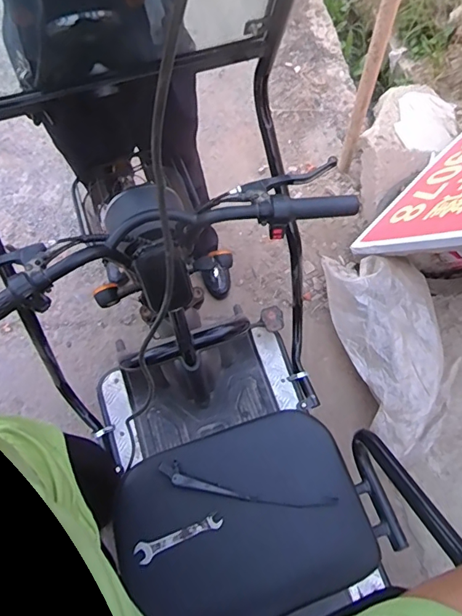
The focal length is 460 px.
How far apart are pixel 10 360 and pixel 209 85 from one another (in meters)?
1.427

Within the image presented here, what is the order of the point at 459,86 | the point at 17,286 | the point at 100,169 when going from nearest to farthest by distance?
the point at 17,286
the point at 100,169
the point at 459,86

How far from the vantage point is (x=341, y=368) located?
1.571 m

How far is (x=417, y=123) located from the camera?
6.282ft

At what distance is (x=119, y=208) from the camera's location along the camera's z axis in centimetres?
84.2

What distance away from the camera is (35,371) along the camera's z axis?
1.670 metres

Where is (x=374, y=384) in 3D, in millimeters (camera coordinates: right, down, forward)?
(452, 240, 1446)

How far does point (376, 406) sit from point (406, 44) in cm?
199.9

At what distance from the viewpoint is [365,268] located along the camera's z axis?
152.7 centimetres

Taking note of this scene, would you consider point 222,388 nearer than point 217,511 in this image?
No

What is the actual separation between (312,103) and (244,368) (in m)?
1.307

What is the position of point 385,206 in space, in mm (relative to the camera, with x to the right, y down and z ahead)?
(558, -369, 1658)

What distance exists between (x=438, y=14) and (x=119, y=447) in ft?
8.143

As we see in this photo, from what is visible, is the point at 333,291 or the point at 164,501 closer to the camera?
the point at 164,501

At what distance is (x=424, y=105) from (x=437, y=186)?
0.736 m

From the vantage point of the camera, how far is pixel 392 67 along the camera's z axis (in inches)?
95.87

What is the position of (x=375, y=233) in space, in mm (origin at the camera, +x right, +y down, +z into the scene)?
(488, -253, 1547)

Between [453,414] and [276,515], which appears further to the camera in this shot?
[453,414]

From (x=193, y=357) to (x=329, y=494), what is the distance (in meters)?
0.410

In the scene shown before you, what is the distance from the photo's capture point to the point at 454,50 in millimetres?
2219

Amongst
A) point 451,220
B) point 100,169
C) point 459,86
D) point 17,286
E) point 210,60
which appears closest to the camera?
point 17,286

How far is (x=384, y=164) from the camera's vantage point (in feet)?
5.438

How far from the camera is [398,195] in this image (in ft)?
5.425
